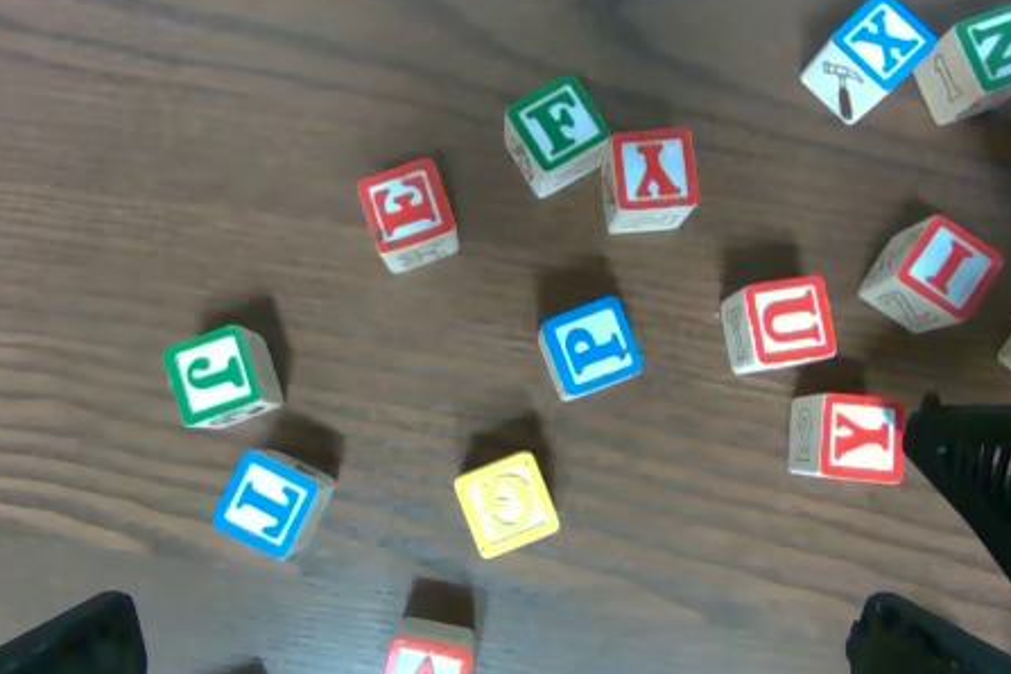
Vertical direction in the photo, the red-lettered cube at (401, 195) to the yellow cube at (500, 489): down.
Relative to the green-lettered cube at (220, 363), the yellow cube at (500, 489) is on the right in the image.
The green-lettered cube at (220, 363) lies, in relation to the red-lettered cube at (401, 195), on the left side of it in the image.
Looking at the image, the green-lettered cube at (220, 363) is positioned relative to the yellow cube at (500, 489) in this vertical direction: up.
